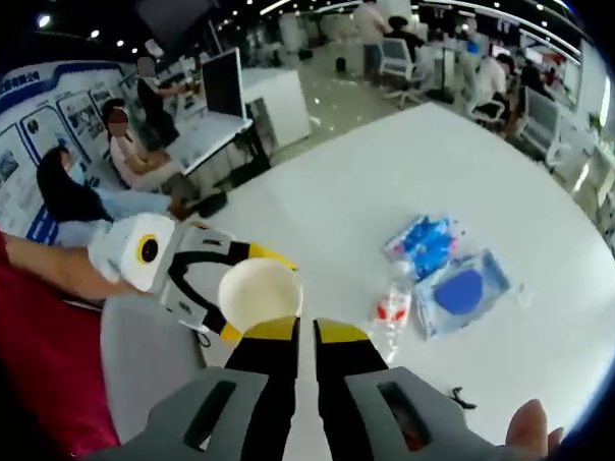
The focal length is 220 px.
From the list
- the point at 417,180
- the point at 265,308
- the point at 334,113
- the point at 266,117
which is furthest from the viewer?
the point at 334,113

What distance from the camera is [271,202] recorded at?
0.561m

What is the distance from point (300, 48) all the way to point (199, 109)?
4421mm

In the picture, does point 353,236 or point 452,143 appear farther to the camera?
point 452,143

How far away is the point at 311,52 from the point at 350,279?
558.9 cm

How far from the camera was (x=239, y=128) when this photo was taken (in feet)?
1.880

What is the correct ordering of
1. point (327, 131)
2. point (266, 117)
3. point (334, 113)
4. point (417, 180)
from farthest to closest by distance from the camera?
point (334, 113), point (327, 131), point (266, 117), point (417, 180)

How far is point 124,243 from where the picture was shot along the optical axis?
0.429 ft

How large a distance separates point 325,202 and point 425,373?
432 millimetres

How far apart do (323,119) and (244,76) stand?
1087 mm

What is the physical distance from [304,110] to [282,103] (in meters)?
0.267

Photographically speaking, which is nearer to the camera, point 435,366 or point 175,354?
point 435,366

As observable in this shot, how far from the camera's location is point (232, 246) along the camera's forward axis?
8.02 inches

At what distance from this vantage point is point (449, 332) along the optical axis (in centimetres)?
28.1

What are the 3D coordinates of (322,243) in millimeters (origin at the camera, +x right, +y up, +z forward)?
(31, -28, 453)

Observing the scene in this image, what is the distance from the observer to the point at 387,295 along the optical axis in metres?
0.310

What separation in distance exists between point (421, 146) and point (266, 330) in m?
0.706

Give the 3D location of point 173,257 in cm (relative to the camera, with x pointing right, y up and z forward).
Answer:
(-13.8, -2.9, 19.2)

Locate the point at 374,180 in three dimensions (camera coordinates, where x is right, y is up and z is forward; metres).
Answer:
(0.174, 0.129, 0.535)

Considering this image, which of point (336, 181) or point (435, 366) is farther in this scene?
point (336, 181)

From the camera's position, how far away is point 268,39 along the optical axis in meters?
3.390

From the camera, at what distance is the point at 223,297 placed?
0.560ft

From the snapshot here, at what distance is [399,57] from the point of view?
1741 mm
